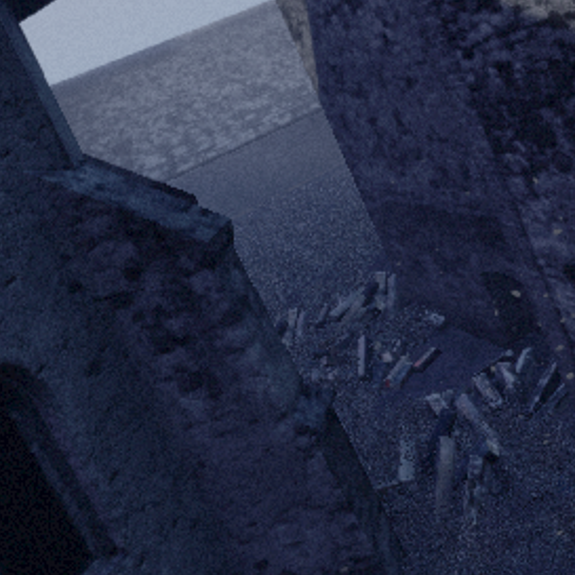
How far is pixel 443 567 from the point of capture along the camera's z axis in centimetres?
702

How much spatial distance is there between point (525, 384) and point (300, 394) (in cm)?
398

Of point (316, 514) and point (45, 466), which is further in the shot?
point (316, 514)

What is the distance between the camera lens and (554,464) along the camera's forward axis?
7.51 metres

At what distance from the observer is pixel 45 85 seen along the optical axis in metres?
7.58

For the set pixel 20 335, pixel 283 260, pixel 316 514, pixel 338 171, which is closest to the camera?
pixel 20 335

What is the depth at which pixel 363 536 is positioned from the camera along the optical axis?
651 centimetres

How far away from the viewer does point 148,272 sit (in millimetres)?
5820

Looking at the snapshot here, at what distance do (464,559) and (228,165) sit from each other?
25.9 m

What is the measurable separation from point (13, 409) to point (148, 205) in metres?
1.83

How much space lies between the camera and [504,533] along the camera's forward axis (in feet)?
23.0

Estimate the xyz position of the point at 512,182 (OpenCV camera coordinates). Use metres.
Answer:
(2.12, -0.99, 6.08)

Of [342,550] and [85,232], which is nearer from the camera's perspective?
[85,232]

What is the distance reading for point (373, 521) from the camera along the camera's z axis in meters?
6.74

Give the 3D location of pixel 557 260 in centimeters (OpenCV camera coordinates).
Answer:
(249, -27, 610)

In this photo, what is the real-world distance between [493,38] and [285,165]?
26756 mm

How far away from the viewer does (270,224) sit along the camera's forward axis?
2478cm

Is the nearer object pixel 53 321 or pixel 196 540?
pixel 53 321

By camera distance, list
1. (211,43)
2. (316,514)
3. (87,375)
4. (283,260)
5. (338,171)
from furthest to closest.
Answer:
(211,43) → (338,171) → (283,260) → (316,514) → (87,375)

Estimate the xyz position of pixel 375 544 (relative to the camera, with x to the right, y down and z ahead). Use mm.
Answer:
(835, 2220, 6630)

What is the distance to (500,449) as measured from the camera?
7.75 meters

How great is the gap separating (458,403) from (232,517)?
134 inches

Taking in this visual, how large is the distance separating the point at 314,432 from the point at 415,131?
4.65 meters
